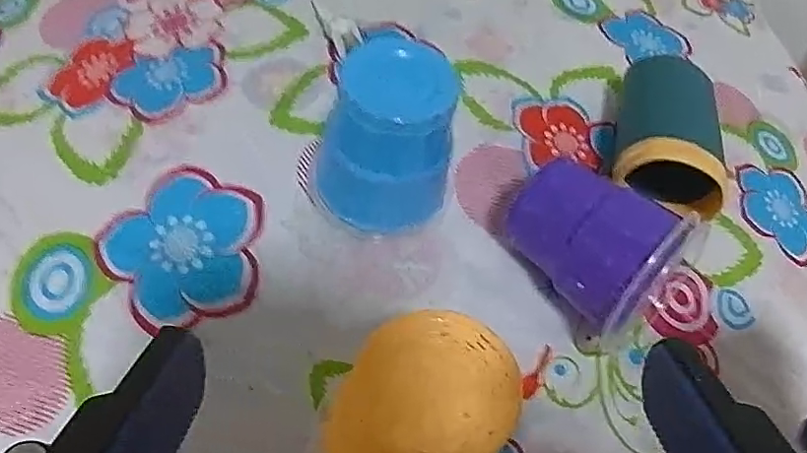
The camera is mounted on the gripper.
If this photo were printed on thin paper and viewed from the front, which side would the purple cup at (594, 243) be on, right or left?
right
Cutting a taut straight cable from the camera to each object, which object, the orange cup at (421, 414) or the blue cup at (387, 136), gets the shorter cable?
the orange cup
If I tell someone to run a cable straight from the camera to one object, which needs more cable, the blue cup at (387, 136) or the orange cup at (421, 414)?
the blue cup
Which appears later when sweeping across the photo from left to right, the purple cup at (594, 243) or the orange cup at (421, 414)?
the purple cup
